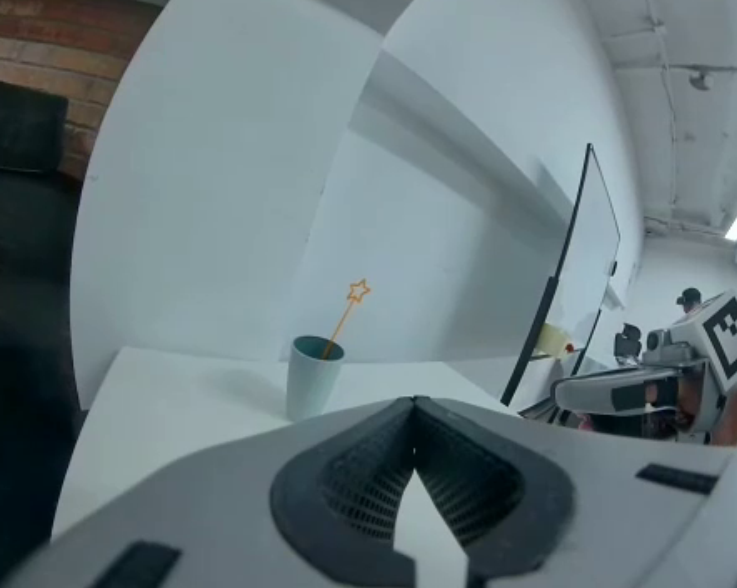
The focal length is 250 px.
**I need to know: is the surface at (632, 294) over 1m from the camera?**
yes

**The surface at (295, 420) and the surface at (272, 392): distance?**
0.080m

**What's the straight distance from the surface at (637, 267) over to the surface at (499, 242)?**
3.493m

**Is the camera more than 0.3m away from the surface at (577, 102)?**
yes

**distance camera the surface at (295, 420)**
0.362m

**What's the depth to the surface at (272, 392)?**
0.416m

**Taking the surface at (499, 242) as the reference, how far behind it is the surface at (637, 267) in depth?**
1.360m

